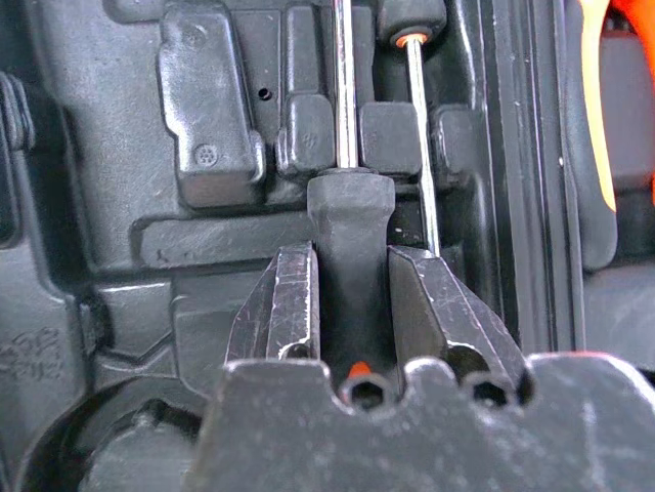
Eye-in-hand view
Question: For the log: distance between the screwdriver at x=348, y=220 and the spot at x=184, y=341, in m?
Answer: 0.050 metres

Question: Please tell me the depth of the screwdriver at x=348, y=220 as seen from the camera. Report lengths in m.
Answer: 0.089 metres

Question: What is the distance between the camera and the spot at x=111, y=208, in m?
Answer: 0.105 metres

